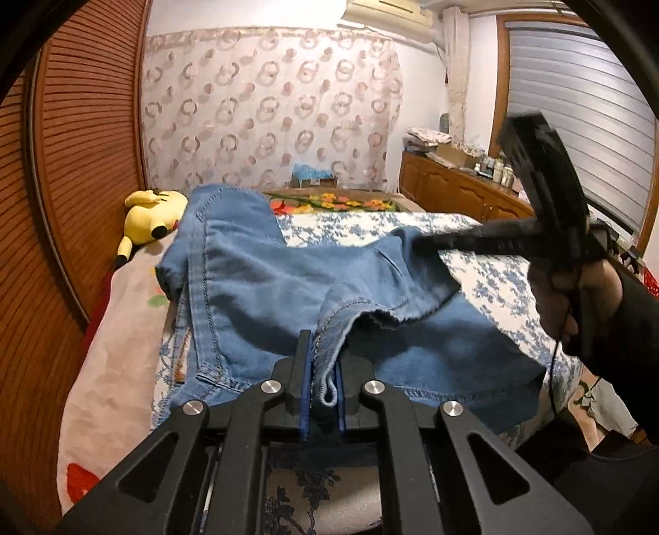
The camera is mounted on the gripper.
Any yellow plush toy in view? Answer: yep
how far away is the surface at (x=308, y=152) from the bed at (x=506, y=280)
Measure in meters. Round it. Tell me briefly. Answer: Roughly 1.9 m in a straight line.
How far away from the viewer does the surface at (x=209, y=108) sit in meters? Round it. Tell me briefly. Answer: Roughly 1.5 m from the viewpoint.
